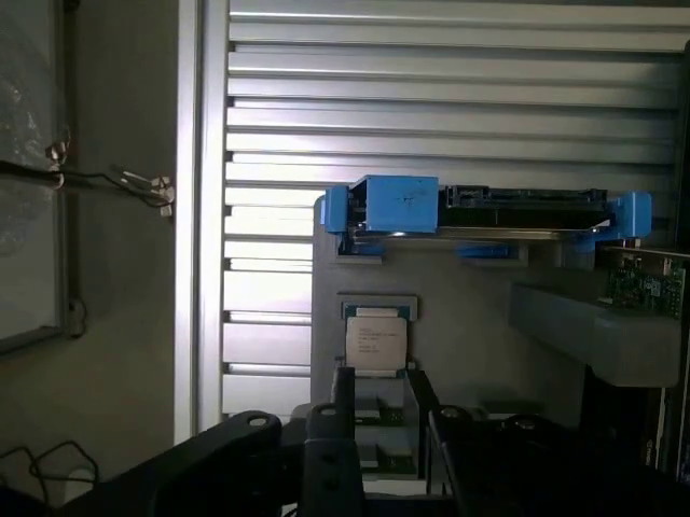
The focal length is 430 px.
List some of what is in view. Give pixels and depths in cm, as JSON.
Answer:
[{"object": "cpu", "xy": [376, 343], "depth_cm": 29.7}, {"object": "hard drive", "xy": [485, 210], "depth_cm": 15.8}, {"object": "grey tray", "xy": [464, 312], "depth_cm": 30.8}]

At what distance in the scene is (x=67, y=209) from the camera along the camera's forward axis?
1134mm

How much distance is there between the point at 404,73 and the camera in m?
0.31

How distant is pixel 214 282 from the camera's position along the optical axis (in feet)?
1.04

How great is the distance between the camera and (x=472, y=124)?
0.31 metres

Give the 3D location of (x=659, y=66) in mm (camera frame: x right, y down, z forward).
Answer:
(228, -143, 303)

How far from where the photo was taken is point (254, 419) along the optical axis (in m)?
0.11

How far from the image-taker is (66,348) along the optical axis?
1.16m

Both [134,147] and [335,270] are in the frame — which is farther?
[134,147]

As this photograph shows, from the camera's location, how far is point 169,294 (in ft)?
3.74

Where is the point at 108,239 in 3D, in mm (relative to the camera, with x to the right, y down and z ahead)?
(-637, -65, 1139)

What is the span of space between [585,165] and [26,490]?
1.56 meters

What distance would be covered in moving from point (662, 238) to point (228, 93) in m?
0.34

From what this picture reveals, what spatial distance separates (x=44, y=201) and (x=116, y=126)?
0.847ft

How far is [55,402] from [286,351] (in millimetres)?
1189

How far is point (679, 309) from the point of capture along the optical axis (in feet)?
0.75

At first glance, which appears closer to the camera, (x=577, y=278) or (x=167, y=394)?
(x=577, y=278)

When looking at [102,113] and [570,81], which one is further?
[102,113]
